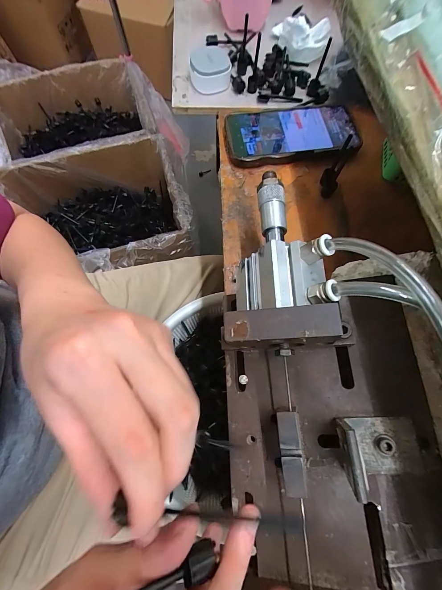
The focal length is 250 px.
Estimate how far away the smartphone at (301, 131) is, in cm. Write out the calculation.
Edge pixels: (225, 141), (356, 129)
True size parallel to the image plane ≈ 16.7 cm
Apparent size = √((356 − 225)² + (141 − 129)²) = 132 px
Depth = focal length × true size / apparent size = 250 × 16.7 / 132 = 31.6 cm
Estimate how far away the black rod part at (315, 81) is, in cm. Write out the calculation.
Edge pixels: (329, 37), (313, 98)
True size parallel to the image plane ≈ 8.4 cm
Apparent size = √((329 − 313)² + (98 − 37)²) = 63 px
Depth = focal length × true size / apparent size = 250 × 8.4 / 63 = 33.3 cm
